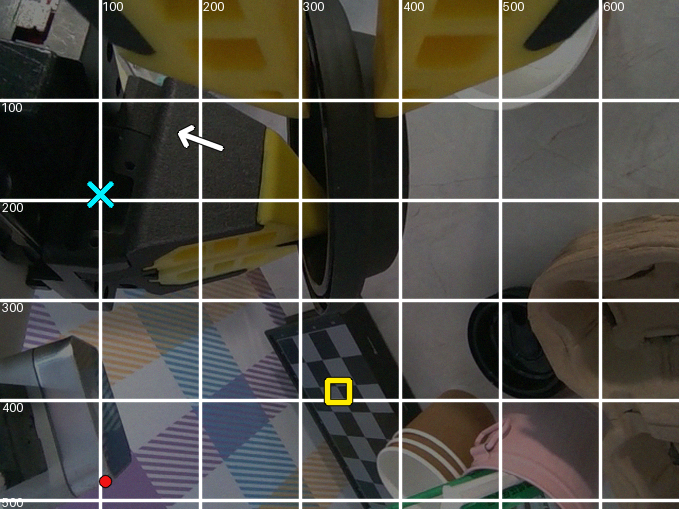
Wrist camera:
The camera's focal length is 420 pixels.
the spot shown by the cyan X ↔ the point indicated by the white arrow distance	3.0 centimeters
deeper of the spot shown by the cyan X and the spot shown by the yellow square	the spot shown by the yellow square
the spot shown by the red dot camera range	11.3 centimeters
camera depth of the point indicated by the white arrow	12.4 centimeters
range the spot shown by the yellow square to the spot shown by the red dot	45.4 centimeters
